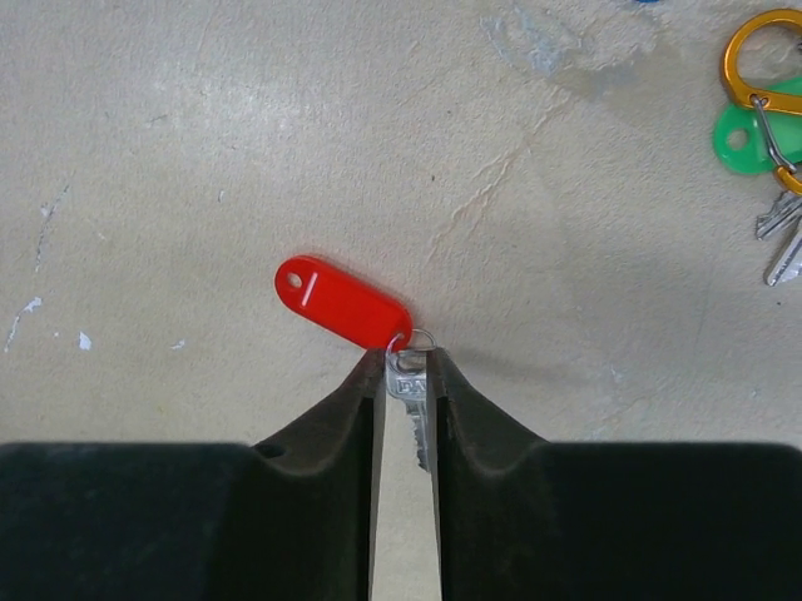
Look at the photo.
Drag the orange clip seen at [752, 56] horizontally toward the nearest side edge of the frame. Which of its sides is at the front, left or right? Answer in JSON. Answer: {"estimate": "right"}
In a photo editor, should I drag the orange clip seen at [752, 56] right or left to bring it horizontally closer to the red plastic tag seen at [341, 303]? Answer in JSON. Answer: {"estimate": "left"}
Scanning sideways across the image, starting from which edge, right or left, would the green tag seen at [747, 133] turn up later? Answer in JSON. Answer: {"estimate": "left"}
If I'm looking into the lens and want the red plastic tag seen at [341, 303] moved next to the green tag seen at [747, 133], do I move it to my right or left? Answer in JSON. Answer: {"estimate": "left"}
If the image is revealed gradually from the bottom up, which of the red plastic tag seen at [341, 303] or the green tag seen at [747, 133] appears first? Answer in JSON. Answer: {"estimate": "the red plastic tag"}
